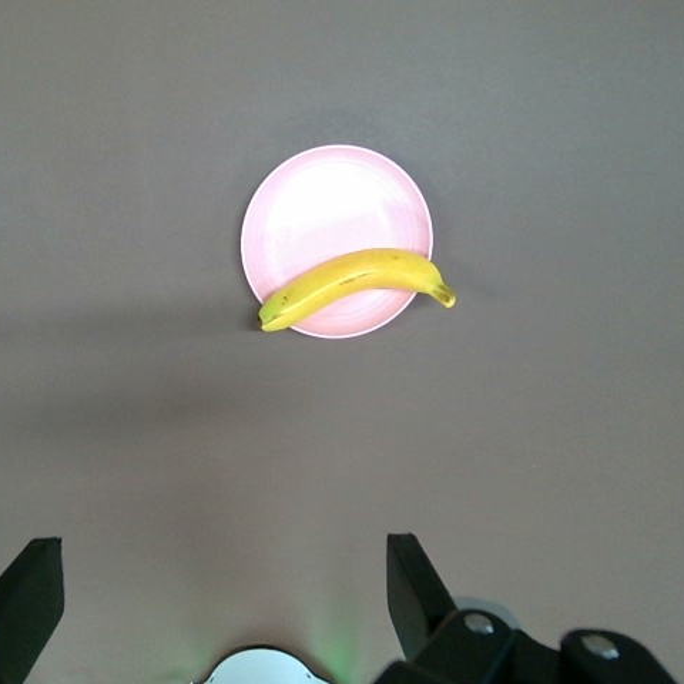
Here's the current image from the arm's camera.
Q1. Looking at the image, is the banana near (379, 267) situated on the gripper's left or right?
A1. Hmm, right.

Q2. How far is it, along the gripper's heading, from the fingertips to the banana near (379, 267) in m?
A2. 0.398 metres in the pointing direction.

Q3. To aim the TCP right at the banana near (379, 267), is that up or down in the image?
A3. In the picture, up.

